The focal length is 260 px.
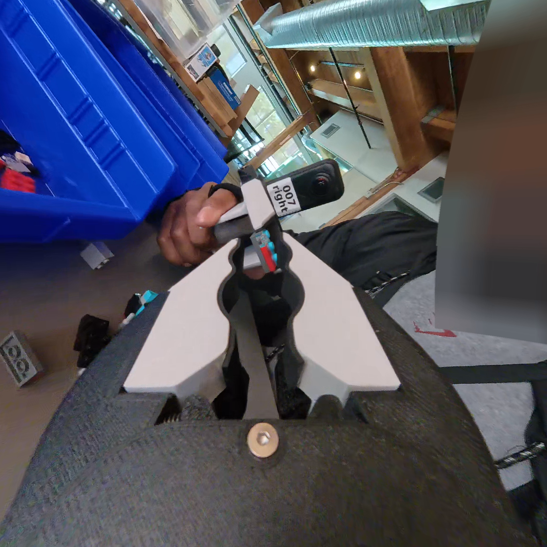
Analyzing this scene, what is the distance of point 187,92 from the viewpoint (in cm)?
125.4

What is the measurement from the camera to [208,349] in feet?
0.238

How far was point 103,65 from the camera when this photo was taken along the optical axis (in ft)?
0.646

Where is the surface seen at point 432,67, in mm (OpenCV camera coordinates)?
(2062, -2698, 3400)

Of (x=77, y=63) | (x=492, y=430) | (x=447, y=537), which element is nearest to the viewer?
(x=447, y=537)

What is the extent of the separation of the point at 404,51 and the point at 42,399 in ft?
14.828

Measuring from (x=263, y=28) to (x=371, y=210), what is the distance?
3971 millimetres

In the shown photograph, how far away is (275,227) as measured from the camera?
233mm

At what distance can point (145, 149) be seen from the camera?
198 mm

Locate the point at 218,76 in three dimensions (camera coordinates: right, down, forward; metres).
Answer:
(-0.291, -1.014, 1.282)

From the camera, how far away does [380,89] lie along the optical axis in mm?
3477

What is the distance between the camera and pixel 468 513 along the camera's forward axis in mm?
44

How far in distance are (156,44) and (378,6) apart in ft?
7.048

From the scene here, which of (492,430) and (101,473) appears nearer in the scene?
(101,473)

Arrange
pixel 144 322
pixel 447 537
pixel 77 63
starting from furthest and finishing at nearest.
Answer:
pixel 77 63, pixel 144 322, pixel 447 537

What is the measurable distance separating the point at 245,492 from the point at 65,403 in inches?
1.87

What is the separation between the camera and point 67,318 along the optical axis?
0.533 feet

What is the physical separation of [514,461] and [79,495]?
303 millimetres

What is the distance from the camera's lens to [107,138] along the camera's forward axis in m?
0.200

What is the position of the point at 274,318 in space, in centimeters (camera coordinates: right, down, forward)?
(-0.1, 7.4, 42.3)

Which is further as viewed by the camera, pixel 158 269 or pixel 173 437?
pixel 158 269

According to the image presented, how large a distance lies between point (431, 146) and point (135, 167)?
199.01 inches
